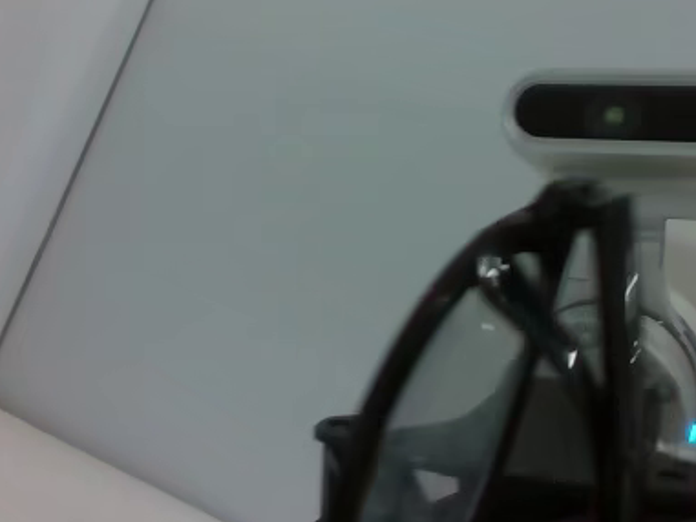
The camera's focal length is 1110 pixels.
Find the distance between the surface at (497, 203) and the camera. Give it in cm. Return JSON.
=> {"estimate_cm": 73.1}
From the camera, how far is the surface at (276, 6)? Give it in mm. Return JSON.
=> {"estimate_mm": 767}
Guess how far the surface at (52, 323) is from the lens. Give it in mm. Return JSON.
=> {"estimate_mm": 798}
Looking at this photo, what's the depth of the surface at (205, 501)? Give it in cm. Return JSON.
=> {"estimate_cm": 77.8}
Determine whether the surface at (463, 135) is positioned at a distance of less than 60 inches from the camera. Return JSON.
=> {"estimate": true}
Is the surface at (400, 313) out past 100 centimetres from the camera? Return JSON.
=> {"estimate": false}
